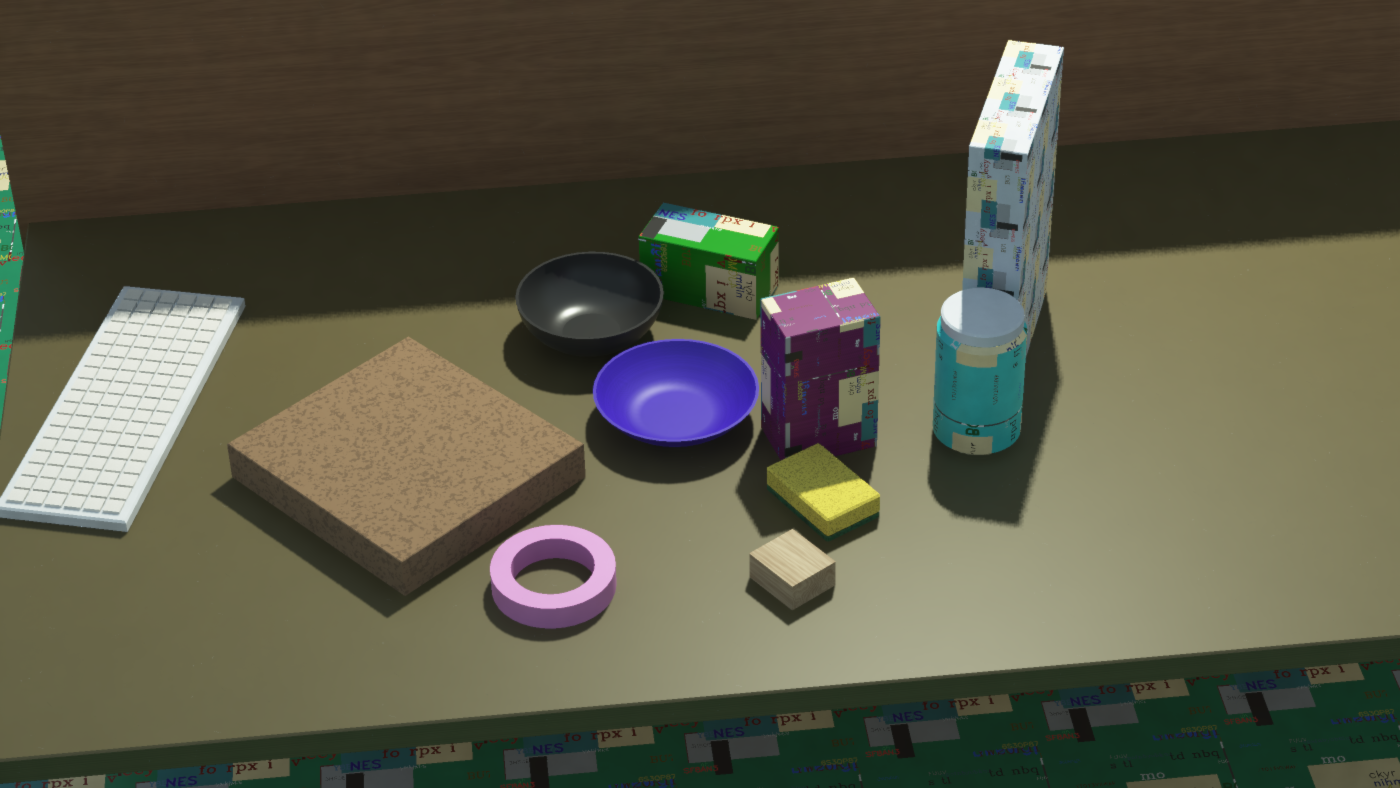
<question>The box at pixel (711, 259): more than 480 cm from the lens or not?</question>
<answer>no</answer>
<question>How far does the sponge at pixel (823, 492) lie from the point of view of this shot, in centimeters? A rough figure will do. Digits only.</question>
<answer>265</answer>
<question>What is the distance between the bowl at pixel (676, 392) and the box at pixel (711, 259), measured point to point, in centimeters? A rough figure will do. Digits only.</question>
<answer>16</answer>
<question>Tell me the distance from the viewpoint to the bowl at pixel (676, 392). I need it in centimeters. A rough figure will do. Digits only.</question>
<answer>281</answer>
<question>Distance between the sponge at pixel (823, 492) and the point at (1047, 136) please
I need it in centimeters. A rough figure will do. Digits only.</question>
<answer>41</answer>
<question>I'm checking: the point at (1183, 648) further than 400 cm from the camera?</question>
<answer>no</answer>
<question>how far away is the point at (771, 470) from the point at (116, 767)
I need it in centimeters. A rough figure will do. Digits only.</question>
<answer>66</answer>
